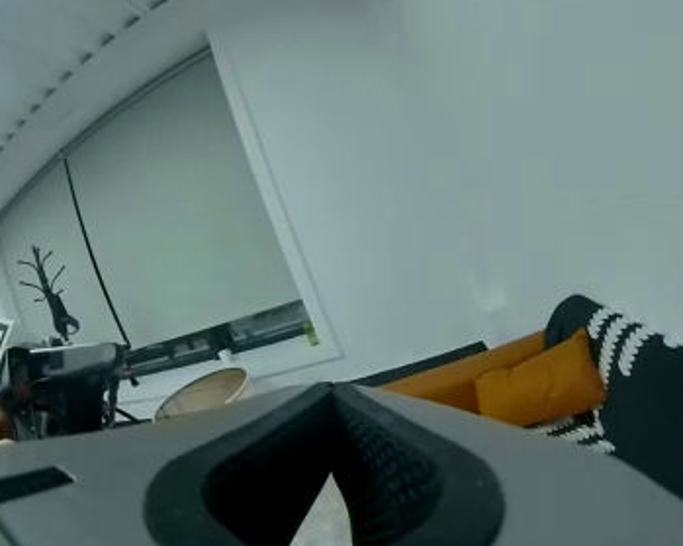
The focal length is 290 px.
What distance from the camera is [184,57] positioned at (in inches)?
58.50

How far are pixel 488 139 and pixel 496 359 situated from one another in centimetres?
70.6

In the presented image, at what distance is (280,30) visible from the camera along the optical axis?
1314mm

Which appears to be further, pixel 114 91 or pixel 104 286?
pixel 104 286

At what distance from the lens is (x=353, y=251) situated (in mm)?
1567

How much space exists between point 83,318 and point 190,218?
150.2 cm

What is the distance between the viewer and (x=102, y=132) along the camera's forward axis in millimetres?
1662

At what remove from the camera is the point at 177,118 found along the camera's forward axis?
158.4cm

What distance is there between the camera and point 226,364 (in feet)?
6.247

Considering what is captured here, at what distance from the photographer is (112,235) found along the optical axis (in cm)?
183.4

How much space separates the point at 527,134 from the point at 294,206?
1.149 meters

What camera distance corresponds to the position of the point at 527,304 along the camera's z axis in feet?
3.375

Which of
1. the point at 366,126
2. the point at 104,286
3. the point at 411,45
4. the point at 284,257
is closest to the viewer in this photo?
the point at 411,45

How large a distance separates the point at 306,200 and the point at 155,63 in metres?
1.375

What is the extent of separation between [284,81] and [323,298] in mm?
1215

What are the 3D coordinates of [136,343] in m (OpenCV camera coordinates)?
(-1.590, 0.574, 2.022)

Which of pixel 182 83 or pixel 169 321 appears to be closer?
pixel 182 83

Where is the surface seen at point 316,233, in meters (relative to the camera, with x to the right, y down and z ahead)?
(-0.136, -0.208, 1.563)

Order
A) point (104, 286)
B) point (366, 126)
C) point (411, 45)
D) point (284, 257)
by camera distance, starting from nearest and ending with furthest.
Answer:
point (411, 45), point (366, 126), point (284, 257), point (104, 286)

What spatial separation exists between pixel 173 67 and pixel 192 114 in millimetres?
397

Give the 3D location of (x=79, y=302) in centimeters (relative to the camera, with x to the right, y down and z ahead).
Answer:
(-221.2, 29.3, 202.5)

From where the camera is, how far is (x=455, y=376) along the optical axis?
0.801 m

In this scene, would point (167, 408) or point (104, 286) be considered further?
point (104, 286)
